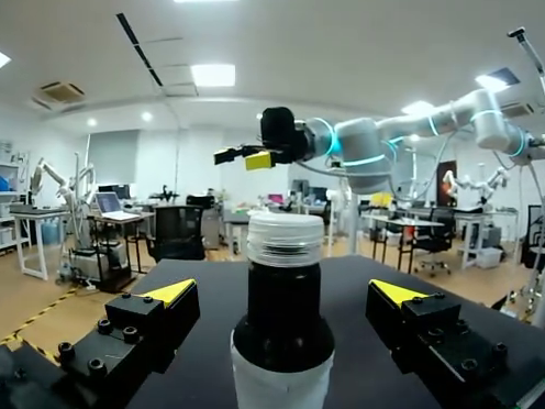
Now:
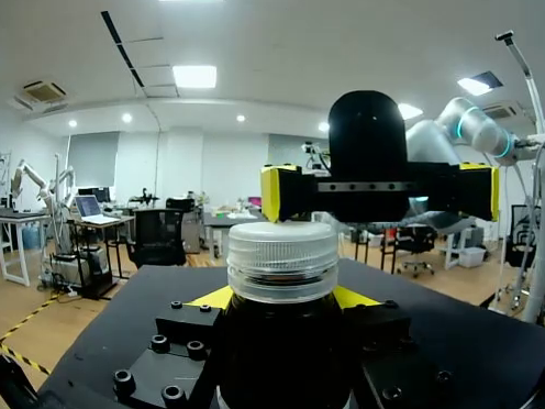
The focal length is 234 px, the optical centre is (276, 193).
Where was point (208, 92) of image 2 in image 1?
[227, 91]
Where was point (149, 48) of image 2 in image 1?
[167, 49]
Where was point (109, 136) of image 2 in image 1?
[129, 135]
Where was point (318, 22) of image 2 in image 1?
[333, 20]
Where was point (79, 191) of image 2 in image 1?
[99, 188]
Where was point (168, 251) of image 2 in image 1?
[188, 246]
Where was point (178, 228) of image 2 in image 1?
[198, 224]
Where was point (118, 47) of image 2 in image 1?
[135, 48]
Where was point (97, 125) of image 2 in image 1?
[116, 124]
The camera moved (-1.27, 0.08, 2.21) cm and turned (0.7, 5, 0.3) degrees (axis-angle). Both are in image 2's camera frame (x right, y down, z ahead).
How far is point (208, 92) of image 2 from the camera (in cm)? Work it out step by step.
Same point in image 1: (227, 91)
Lens distortion: too large to triangulate
Depth by eye ~ 252.9 cm
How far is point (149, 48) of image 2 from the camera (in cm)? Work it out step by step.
Same point in image 1: (167, 49)
Lens distortion: too large to triangulate
Depth by eye ~ 153.7 cm
